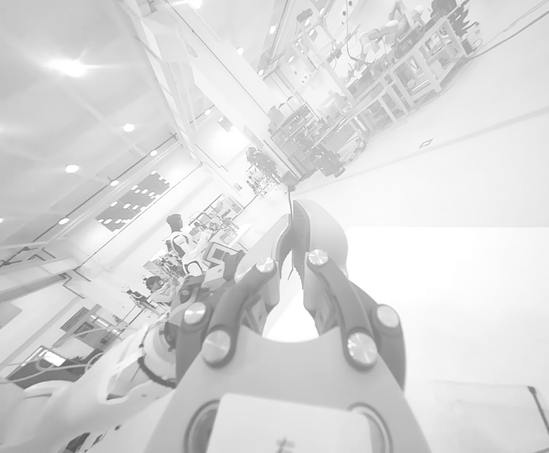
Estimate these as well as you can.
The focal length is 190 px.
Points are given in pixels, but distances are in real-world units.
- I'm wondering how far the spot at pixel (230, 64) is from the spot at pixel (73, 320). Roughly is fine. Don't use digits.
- Eight hundred eighty-one centimetres
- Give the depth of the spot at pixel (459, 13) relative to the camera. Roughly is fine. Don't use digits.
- Four hundred seventeen centimetres
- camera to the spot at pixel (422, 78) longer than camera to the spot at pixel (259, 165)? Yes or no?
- No
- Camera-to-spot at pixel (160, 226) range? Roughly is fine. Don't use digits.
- Six hundred ninety-two centimetres
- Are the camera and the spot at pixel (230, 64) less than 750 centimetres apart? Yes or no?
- Yes
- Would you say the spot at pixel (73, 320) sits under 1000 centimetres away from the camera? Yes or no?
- Yes
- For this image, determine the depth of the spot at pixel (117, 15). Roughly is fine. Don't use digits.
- Five hundred centimetres
